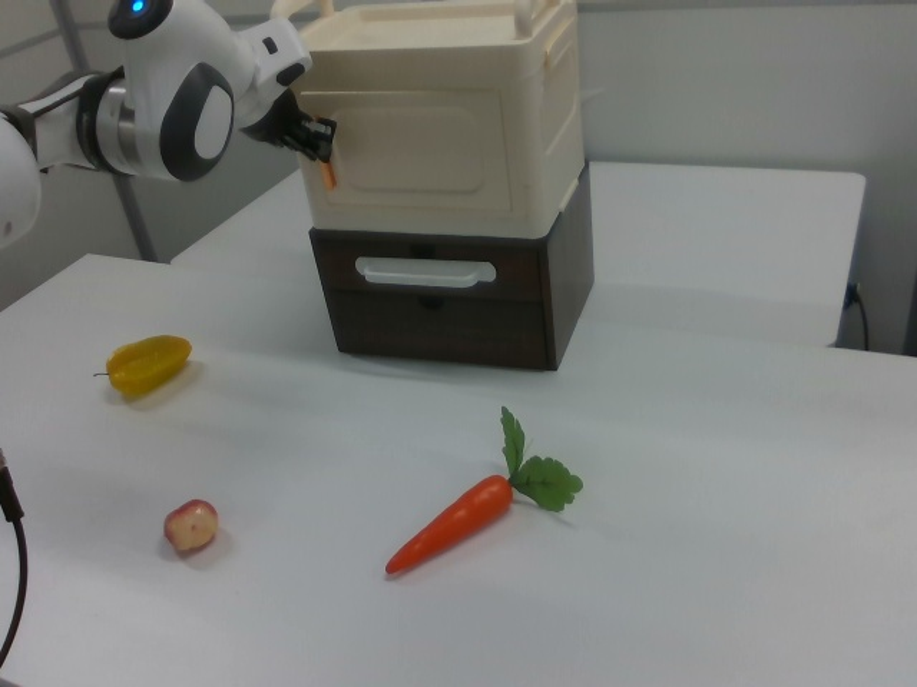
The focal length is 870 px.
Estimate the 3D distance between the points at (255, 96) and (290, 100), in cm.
7.3
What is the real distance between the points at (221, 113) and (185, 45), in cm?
7.0
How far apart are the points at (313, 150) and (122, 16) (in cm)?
31.9
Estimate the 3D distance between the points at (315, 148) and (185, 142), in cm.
28.0
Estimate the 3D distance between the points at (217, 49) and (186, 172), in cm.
12.3
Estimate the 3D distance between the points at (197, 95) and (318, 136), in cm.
23.0
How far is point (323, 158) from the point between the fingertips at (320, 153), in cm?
2.2
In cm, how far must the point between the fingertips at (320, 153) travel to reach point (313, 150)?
4.9
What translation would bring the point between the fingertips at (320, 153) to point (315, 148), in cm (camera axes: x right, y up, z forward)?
0.3, -0.4, -5.2
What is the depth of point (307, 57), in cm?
92.6
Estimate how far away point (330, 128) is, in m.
1.03
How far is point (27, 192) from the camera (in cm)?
65.9
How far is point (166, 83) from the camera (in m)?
0.81
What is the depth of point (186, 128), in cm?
82.0
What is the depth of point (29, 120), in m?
0.79
